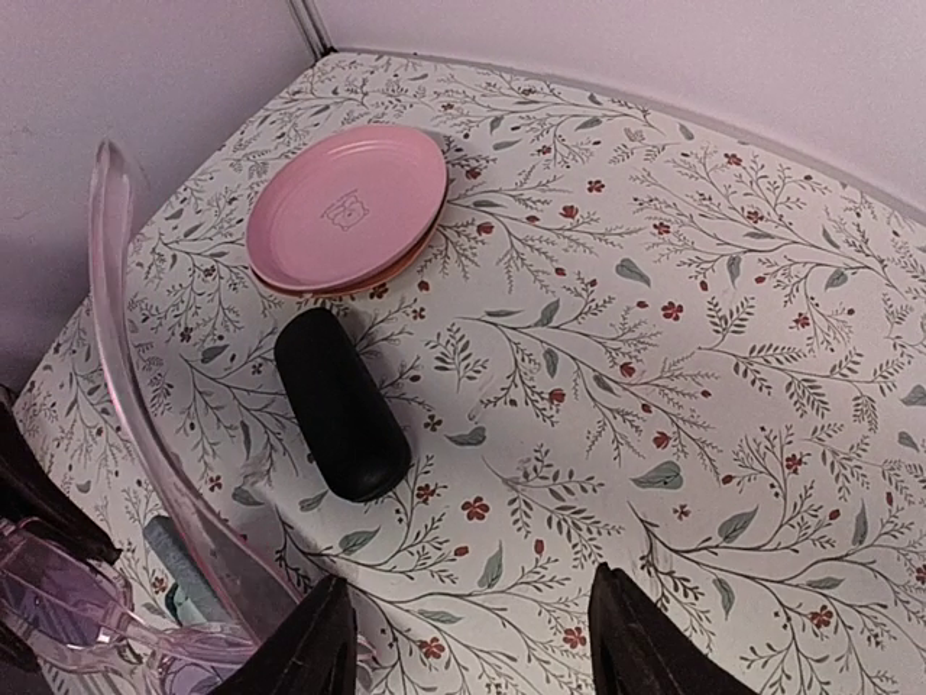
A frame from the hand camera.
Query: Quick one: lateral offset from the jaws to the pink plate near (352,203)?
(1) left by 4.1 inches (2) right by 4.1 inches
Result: 1
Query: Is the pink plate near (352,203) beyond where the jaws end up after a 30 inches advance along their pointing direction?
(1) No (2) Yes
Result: 1
